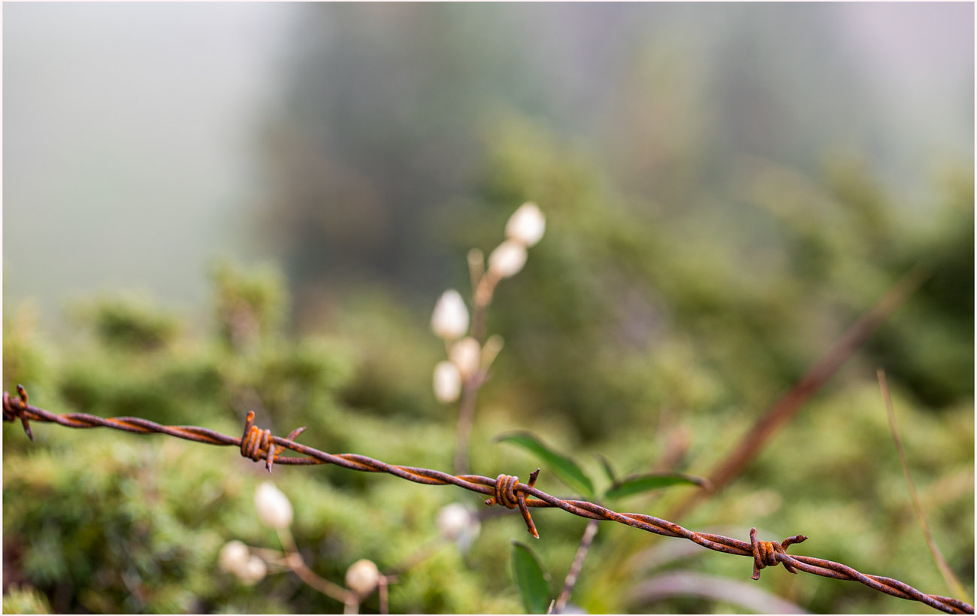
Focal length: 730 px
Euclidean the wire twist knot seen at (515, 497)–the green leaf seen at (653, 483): 3.0 in
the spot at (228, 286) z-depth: 19.8 in
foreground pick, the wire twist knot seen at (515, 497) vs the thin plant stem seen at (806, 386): The wire twist knot
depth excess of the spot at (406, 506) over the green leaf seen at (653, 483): 5.4 in
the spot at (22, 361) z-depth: 16.4 in
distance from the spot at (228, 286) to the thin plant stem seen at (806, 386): 14.6 in
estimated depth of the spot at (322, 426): 20.6 in
